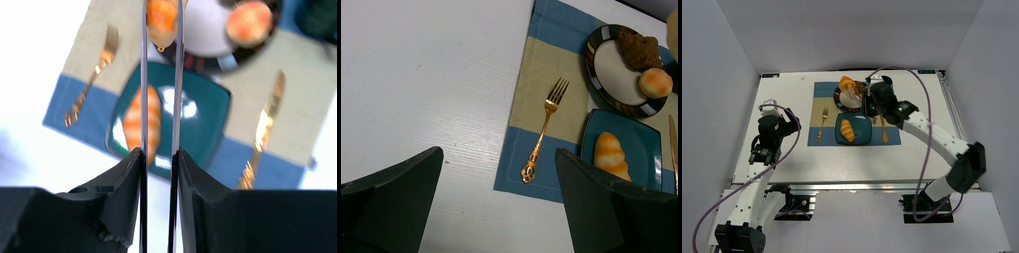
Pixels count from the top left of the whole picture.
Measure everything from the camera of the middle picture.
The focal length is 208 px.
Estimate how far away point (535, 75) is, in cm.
40.1
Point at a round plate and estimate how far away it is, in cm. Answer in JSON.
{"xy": [614, 74], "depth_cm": 45.4}
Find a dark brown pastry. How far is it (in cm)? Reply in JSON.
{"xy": [638, 49], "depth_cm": 43.8}
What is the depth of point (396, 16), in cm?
35.7
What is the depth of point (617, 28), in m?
0.468
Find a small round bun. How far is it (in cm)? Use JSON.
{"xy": [655, 82], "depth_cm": 42.8}
